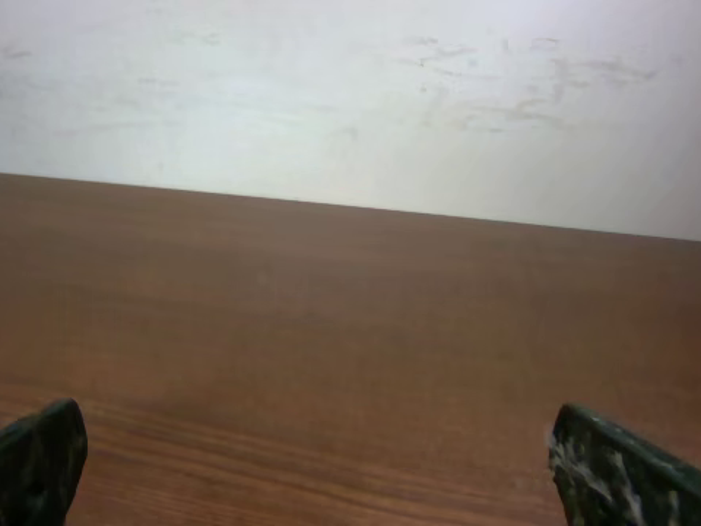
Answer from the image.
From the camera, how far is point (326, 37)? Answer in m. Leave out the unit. 0.54
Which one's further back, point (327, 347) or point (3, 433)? point (327, 347)
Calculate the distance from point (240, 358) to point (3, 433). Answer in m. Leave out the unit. 0.30
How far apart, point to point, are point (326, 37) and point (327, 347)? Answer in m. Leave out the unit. 0.36
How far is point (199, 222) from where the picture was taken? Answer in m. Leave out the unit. 0.58
